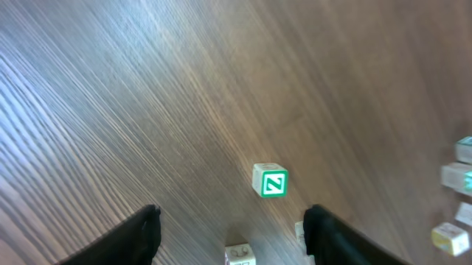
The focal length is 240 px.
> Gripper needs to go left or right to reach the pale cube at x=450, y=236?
Right, judging by the image.
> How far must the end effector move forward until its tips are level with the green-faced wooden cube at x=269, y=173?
14.2 cm from the fingertips.
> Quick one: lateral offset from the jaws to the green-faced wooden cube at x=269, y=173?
Around 3.6 cm right.
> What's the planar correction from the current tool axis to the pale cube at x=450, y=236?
Shift 31.8 cm right and 22.2 cm down.
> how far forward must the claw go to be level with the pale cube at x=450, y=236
Looks like 17.9 cm.
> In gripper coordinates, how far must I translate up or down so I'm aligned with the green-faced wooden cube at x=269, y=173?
Move 8.0 cm down.
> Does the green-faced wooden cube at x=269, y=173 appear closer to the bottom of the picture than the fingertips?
No.
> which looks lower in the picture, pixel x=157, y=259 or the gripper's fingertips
In the picture, pixel x=157, y=259 appears lower than the gripper's fingertips.
